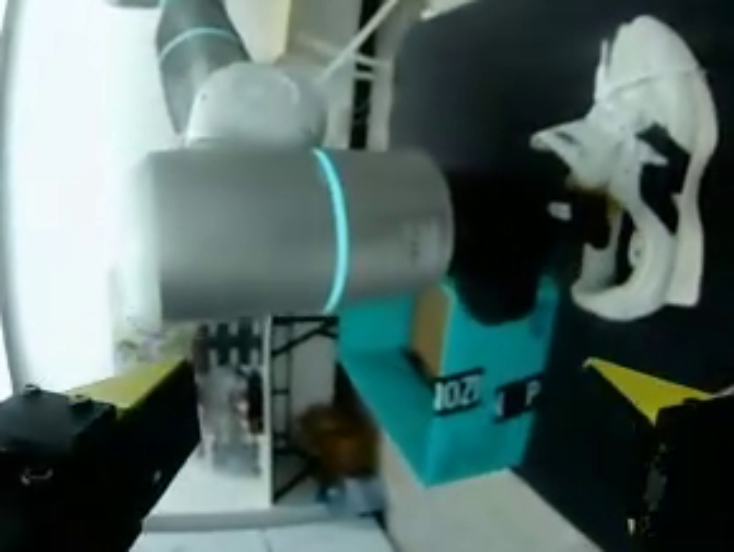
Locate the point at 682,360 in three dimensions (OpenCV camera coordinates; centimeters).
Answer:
(30.6, 9.7, 46.0)

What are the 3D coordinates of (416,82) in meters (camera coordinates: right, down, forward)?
(0.098, -0.384, 1.013)

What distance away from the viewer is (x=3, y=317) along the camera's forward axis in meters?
3.087

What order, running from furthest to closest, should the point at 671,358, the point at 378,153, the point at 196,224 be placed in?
the point at 671,358 → the point at 378,153 → the point at 196,224

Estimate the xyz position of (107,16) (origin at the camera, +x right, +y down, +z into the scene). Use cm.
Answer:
(-162.0, -149.7, 270.2)

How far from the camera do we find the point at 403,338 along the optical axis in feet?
3.496

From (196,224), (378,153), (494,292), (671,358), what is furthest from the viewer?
(671,358)

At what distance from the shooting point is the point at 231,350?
3.206m

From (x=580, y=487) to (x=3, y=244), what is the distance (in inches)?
139.92

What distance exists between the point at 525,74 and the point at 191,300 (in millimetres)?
592

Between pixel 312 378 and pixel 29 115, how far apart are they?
2.647 meters

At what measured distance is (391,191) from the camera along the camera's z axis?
0.980 feet

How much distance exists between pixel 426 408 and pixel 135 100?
111.91 inches

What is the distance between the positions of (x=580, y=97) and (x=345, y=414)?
3.509 metres

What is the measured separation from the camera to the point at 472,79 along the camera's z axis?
812mm

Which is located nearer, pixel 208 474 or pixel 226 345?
pixel 226 345

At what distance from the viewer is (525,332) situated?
641 mm

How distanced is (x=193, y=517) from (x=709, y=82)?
3.642 m

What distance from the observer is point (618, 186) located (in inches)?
16.33

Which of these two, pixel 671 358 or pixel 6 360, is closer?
pixel 671 358

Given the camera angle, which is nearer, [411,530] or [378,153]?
[378,153]

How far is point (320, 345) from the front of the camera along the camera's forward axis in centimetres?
381.9

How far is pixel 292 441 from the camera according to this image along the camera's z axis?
12.835 feet
